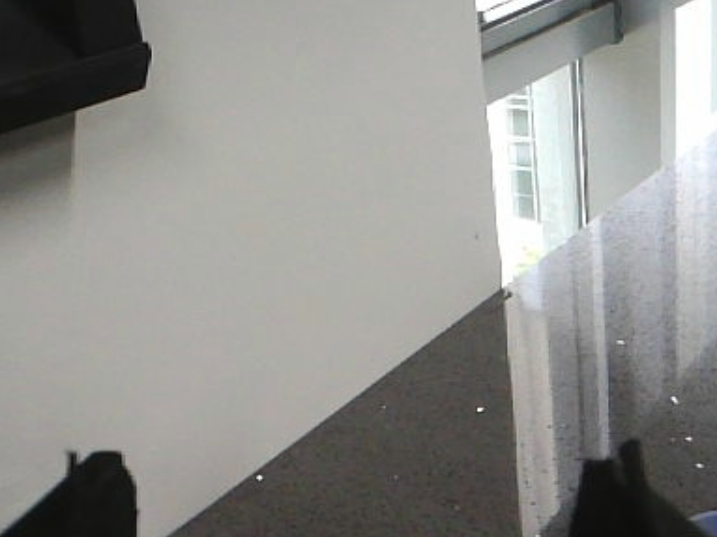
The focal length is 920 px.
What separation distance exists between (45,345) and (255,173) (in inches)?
6.95

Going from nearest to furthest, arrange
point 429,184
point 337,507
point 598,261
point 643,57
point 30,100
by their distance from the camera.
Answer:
point 30,100 → point 337,507 → point 429,184 → point 598,261 → point 643,57

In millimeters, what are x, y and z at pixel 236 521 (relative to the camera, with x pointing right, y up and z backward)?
(-81, -168, -617)

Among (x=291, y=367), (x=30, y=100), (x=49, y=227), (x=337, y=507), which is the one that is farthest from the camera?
(x=291, y=367)

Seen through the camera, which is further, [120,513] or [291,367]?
[291,367]

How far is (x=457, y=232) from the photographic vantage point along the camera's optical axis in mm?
799

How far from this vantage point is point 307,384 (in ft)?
2.264

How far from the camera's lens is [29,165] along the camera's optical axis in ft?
1.594

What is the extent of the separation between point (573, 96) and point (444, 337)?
3.610ft

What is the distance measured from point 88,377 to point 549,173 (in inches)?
56.31

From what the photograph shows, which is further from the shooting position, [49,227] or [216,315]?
[216,315]

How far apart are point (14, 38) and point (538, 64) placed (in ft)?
4.013

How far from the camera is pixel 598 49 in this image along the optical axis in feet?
5.553

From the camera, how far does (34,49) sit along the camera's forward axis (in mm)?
421

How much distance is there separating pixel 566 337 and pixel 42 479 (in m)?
0.440

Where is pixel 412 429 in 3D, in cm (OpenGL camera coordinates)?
(4.0, -12.0, -68.9)

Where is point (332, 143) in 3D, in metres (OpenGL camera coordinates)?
(-0.019, 0.090, -0.657)

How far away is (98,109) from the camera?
0.510m

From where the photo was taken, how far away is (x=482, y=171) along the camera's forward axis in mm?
810

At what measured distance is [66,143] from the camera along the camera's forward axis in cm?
49.9

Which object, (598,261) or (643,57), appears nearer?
(598,261)

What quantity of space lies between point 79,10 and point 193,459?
12.42 inches

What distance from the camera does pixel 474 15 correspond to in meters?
0.755
